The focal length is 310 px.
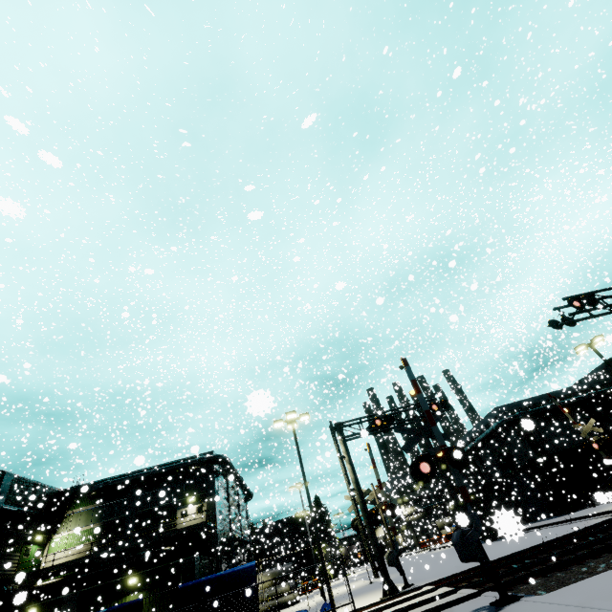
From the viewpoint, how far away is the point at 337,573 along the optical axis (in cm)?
5903

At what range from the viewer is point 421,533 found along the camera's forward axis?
71.9 metres

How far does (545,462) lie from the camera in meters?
31.8

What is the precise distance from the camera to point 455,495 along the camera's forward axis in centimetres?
957

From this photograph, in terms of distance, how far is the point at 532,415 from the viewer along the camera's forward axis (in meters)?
34.1

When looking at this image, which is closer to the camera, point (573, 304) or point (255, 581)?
point (573, 304)

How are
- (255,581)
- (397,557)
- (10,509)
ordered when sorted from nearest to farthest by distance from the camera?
1. (255,581)
2. (397,557)
3. (10,509)

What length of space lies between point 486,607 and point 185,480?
32997 mm

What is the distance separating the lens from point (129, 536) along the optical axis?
98.8 feet

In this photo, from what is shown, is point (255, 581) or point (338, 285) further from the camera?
point (255, 581)

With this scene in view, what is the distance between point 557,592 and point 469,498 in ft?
9.85

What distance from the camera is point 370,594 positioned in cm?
1902

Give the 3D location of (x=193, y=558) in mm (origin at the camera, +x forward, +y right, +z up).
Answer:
(22781, -8365, -18830)

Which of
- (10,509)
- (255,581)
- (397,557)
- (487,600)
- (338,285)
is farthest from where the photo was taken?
(10,509)

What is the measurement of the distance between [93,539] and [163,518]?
264 inches

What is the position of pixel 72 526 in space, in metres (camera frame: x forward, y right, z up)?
(30.98, -23.67, -22.32)

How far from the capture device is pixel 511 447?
3562 centimetres

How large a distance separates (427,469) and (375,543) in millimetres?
10015

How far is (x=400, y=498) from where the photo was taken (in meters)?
76.3

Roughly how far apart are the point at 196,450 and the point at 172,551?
3177 cm

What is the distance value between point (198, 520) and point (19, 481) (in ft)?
54.8

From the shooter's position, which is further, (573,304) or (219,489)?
(219,489)

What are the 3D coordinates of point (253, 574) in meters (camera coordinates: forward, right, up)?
(16.00, -2.72, -14.02)
